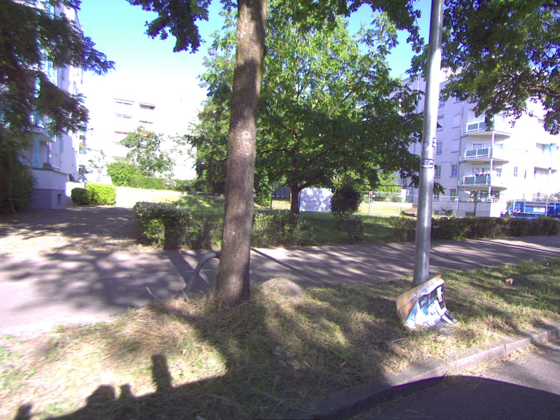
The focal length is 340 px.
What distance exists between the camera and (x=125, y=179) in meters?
34.1

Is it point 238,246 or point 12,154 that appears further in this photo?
point 12,154

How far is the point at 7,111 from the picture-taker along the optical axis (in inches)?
339

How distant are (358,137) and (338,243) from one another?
3.22 metres

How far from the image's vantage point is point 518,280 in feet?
22.4

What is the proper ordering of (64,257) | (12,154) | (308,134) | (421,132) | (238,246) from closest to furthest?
(238,246)
(421,132)
(64,257)
(308,134)
(12,154)

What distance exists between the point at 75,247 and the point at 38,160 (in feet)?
49.8

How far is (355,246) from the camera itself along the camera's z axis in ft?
34.0

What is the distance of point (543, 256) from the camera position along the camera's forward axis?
29.9ft

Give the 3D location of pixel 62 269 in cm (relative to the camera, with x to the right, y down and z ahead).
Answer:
(-363, 96, 585)

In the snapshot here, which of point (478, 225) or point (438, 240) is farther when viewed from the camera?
point (478, 225)

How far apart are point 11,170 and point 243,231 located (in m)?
9.79

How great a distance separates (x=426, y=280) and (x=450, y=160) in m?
38.5

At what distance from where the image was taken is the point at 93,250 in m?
7.53

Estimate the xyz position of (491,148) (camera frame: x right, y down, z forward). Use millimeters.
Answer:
(21812, -6051, 34923)

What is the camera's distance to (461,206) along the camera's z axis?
37155 mm

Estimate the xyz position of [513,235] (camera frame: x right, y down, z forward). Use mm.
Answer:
(10799, 1122, 15594)

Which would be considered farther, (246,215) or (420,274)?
(420,274)

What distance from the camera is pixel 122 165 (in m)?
33.6

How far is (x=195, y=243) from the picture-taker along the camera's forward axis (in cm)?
905

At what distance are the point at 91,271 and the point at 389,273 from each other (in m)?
5.40

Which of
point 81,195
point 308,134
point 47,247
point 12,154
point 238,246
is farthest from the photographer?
point 81,195

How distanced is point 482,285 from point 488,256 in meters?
4.12
